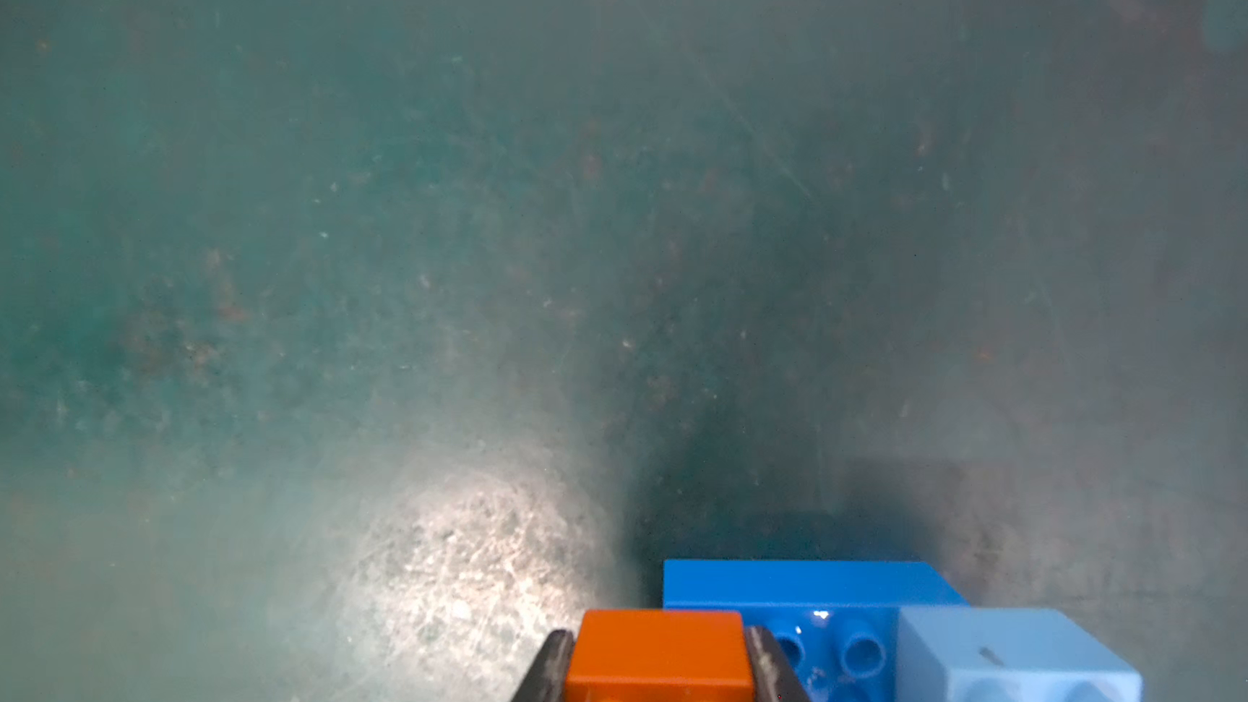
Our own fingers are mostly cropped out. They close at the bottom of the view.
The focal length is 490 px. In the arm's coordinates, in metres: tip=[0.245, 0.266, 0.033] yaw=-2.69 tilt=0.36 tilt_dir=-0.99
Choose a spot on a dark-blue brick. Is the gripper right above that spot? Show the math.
Dark-blue brick: at (806, 588)
Spot straight below the gripper: (642, 665)
Error right in the image ≈ 0.035 m
Error up in the image ≈ 0.010 m
Image right, in the arm's axes = (cos(yaw), sin(yaw)) = (cos(-2.69), sin(-2.69)) = (-0.900, -0.436)
Image up, in the arm's axes = (-sin(yaw), cos(yaw)) = (0.436, -0.900)
Move = error right · image right + error up · image up = 0.035 · (-0.900, -0.436) + 0.010 · (0.436, -0.900) = (-0.027, -0.024) m
New position = tip + move = (0.245, 0.266) + (-0.027, -0.024) = (0.218, 0.242) m
Distance to move = √((-0.027)² + (-0.024)²) = 0.036 m
Lined up (within 0.02 m)? 0.036 ≥ 0.02, so no
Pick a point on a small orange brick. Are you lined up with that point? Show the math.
Small orange brick: at (659, 680)
Spot straight below the gripper: (642, 665)
Error right in the image ≈ 0.003 m
Error up in the image ≈ 0.012 m (as if seen from straight overhead; perspective puts the point's pixel below the landing spot)
Image right, in the arm's axes = (cos(yaw), sin(yaw)) = (cos(-2.69), sin(-2.69)) = (-0.900, -0.436)
Image up, in the arm's axes = (-sin(yaw), cos(yaw)) = (0.436, -0.900)
Move = error right · image right + error up · image up = 0.003 · (-0.900, -0.436) + 0.012 · (0.436, -0.900) = (0.003, -0.012) m
New position = tip + move = (0.245, 0.266) + (0.003, -0.012) = (0.248, 0.254) m
Distance to move = √(0.003² + (-0.012)²) = 0.012 m
Lined up (within 0.02 m)? 0.012 < 0.02, so yes
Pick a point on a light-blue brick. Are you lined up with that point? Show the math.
Light-blue brick: at (1015, 680)
Spot straight below the gripper: (642, 665)
Error right in the image ≈ 0.063 m
Error up in the image ≈ 0.007 m (as if seen from straight overhead; perspective puts the point's pixel below the landing spot)
Image right, in the arm's axes = (cos(yaw), sin(yaw)) = (cos(-2.69), sin(-2.69)) = (-0.900, -0.436)
Image up, in the arm's axes = (-sin(yaw), cos(yaw)) = (0.436, -0.900)
Move = error right · image right + error up · image up = 0.063 · (-0.900, -0.436) + 0.007 · (0.436, -0.900) = (-0.054, -0.034) m
New position = tip + move = (0.245, 0.266) + (-0.054, -0.034) = (0.191, 0.232) m
Distance to move = √((-0.054)² + (-0.034)²) = 0.064 m
Lined up (within 0.02 m)? 0.064 ≥ 0.02, so no
